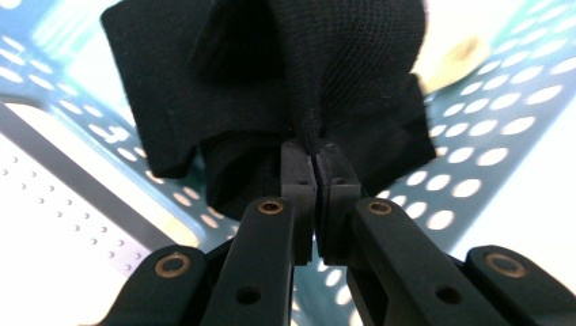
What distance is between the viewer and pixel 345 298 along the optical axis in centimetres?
11.8

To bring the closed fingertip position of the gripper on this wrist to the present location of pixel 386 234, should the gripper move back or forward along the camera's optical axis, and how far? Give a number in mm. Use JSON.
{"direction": "back", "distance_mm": 47}

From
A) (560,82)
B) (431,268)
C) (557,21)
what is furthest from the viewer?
(557,21)

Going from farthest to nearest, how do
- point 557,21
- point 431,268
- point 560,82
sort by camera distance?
1. point 557,21
2. point 560,82
3. point 431,268

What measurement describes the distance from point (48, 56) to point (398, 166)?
18.5 cm

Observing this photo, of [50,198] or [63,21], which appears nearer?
[50,198]

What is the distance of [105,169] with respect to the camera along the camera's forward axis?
10.3cm

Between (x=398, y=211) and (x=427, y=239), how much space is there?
0.012 m

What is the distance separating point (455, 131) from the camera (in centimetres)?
13.9

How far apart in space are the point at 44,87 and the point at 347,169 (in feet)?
0.413

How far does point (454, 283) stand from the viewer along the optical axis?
0.052 metres

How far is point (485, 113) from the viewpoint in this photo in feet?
0.422

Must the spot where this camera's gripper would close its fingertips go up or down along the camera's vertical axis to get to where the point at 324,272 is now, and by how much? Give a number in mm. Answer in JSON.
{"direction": "down", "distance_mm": 47}

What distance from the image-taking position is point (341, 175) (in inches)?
3.43

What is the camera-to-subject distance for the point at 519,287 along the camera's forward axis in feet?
0.174

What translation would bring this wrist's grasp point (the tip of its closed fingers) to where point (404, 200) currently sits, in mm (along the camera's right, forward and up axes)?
(43, 20, -11)

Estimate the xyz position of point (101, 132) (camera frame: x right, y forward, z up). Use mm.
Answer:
(-80, 126, 13)

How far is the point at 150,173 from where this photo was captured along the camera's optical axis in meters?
0.125

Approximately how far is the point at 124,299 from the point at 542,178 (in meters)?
0.118

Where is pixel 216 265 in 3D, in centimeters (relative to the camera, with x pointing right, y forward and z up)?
(-1.6, 6.9, -2.4)

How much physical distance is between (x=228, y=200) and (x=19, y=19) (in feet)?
0.438

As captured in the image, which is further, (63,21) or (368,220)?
(63,21)

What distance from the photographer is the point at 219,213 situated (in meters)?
0.134

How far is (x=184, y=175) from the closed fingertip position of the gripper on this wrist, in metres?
0.069

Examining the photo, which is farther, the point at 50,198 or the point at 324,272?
the point at 324,272

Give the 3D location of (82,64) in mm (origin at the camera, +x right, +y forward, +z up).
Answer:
(-109, 155, 52)
